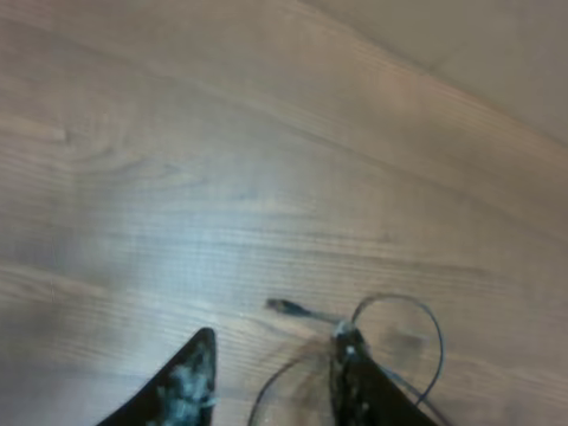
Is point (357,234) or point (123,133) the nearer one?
point (123,133)
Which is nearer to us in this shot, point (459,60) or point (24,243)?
point (24,243)
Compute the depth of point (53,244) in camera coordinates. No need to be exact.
0.32 m
